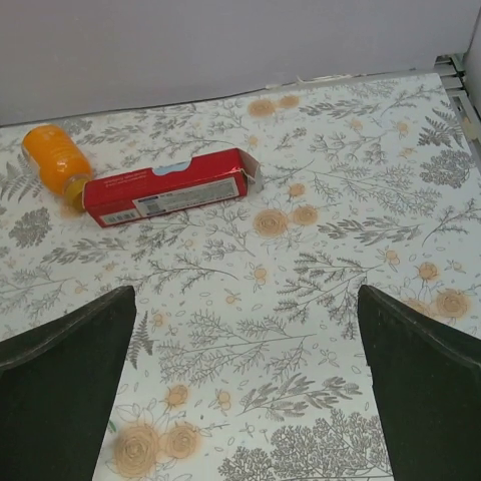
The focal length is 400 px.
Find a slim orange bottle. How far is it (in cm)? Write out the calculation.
Location: (51, 150)
Edge pixels: (42, 182), (80, 151)
Size in pixels = sqrt((80 - 42)^2 + (182 - 151)^2) = 49 px
True size ≈ 6.0 cm
Distance = focal length * true size / size in pixels = 400 * 6.0 / 49 = 49.0 cm
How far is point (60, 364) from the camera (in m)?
0.092
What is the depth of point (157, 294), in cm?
42.6
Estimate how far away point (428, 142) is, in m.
0.483
